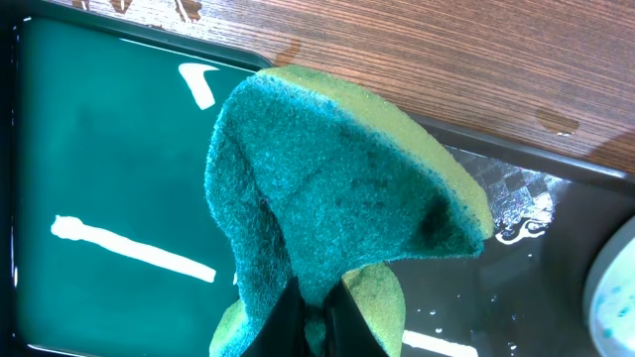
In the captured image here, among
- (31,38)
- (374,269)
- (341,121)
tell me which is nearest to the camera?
(341,121)

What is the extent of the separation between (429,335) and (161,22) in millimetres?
299

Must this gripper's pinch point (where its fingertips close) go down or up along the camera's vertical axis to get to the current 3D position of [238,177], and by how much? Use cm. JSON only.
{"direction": "up", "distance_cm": 3.4}

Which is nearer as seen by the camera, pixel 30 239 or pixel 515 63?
pixel 515 63

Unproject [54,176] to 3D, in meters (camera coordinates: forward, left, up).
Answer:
(0.225, 0.187, 0.002)

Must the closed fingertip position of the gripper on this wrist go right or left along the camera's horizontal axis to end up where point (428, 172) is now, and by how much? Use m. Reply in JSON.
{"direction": "right", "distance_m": 0.025}

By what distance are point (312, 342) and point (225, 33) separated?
192 millimetres

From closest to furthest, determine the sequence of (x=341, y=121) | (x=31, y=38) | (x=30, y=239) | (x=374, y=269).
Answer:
(x=341, y=121) → (x=374, y=269) → (x=31, y=38) → (x=30, y=239)

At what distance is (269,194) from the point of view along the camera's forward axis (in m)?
0.082

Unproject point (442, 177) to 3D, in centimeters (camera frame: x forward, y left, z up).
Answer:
(7.3, -2.8, 0.1)

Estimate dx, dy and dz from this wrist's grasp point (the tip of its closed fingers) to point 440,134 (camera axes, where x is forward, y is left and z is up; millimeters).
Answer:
(116, -80, 63)

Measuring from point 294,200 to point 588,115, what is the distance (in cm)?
24.0

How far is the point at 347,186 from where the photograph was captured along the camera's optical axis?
7.6cm

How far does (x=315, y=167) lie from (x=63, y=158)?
229mm

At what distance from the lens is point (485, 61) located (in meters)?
0.209

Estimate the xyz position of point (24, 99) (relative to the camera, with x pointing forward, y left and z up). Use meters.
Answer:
(0.211, 0.195, 0.053)

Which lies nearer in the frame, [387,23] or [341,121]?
[341,121]

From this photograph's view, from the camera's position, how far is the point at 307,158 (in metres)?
0.076

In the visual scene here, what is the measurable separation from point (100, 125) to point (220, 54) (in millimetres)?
97

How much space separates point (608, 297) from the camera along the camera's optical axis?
0.243 metres

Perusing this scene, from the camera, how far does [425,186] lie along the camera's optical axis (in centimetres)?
7.2

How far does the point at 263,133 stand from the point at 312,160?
0.044 feet

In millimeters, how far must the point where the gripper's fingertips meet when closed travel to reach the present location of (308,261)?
19

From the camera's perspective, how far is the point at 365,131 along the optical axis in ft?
0.233

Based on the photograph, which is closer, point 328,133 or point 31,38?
point 328,133

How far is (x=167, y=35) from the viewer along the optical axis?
19.9 centimetres

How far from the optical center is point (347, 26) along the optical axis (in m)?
0.204
